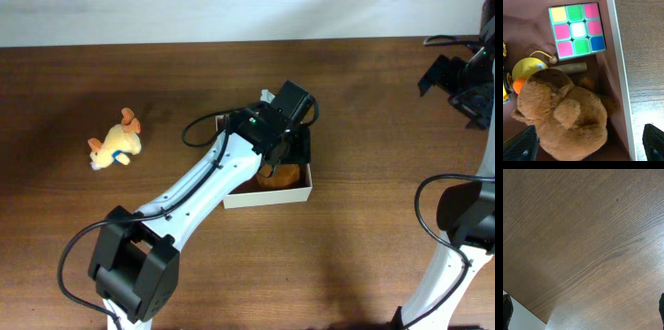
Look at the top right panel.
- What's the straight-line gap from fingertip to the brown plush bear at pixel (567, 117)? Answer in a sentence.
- Right now, the brown plush bear at pixel (567, 117) is 2.0in from the gripper tips.
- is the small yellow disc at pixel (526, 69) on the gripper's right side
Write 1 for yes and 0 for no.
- 0
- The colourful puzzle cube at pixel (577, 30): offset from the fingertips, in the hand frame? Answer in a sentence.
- The fingertips will meet the colourful puzzle cube at pixel (577, 30) after a gripper-frame move of 0.6in to the left, 2.0in up and 4.0in forward.
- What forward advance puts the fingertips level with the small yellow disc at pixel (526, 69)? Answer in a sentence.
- Counting only the direction the gripper points, the small yellow disc at pixel (526, 69) is ahead of the jaw tips by 4.4in.
